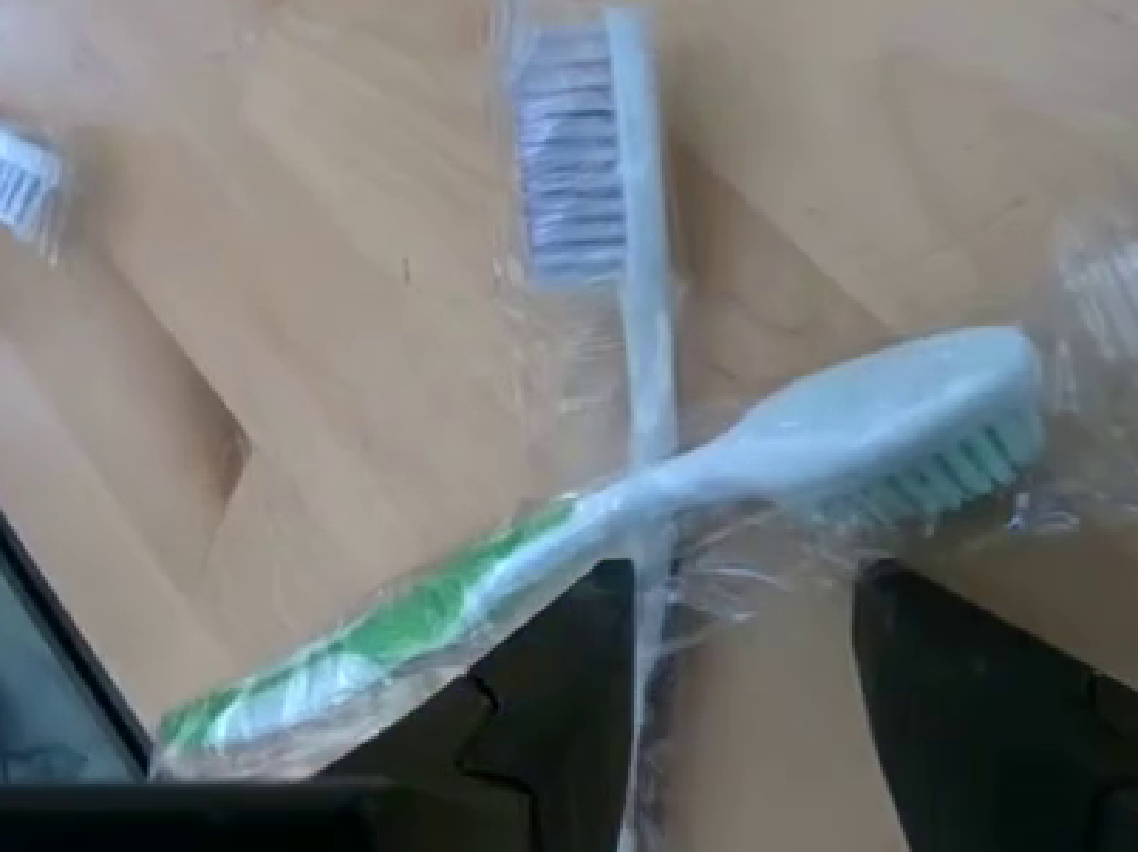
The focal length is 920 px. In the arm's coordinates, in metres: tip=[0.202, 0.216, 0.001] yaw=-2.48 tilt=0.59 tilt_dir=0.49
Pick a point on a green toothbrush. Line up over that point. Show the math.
Green toothbrush: pixel (652, 502)
Spot straight below the gripper: (757, 581)
Error right in the picture ≈ -0.011 m
Error up in the picture ≈ 0.011 m
Picture right, in the arm's axes = (cos(yaw), sin(yaw)) = (cos(-2.48), sin(-2.48)) = (-0.789, -0.614)
Picture up, in the arm's axes = (-sin(yaw), cos(yaw)) = (0.614, -0.789)
Move = error right × picture right + error up × picture up = -0.011 × (-0.789, -0.614) + 0.011 × (0.614, -0.789) = (0.015, -0.002) m
Goal = tip + move = (0.202, 0.216) + (0.015, -0.002) = (0.217, 0.214) m
Length of the move = √(0.015² + (-0.002)²) = 0.015 m
Already lined up (within 0.02 m)? 0.015 < 0.02, so yes
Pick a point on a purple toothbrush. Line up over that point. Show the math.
Purple toothbrush: pixel (610, 239)
Spot straight below the gripper: (757, 581)
Error right in the picture ≈ -0.019 m
Error up in the picture ≈ 0.041 m
Picture right, in the arm's axes = (cos(yaw), sin(yaw)) = (cos(-2.48), sin(-2.48)) = (-0.789, -0.614)
Picture up, in the arm's axes = (-sin(yaw), cos(yaw)) = (0.614, -0.789)
Move = error right × picture right + error up × picture up = -0.019 × (-0.789, -0.614) + 0.041 × (0.614, -0.789) = (0.040, -0.021) m
Goal = tip + move = (0.202, 0.216) + (0.040, -0.021) = (0.242, 0.195) m
Length of the move = √(0.040² + (-0.021)²) = 0.045 m
Already lined up (within 0.02 m)? 0.045 ≥ 0.02, so no
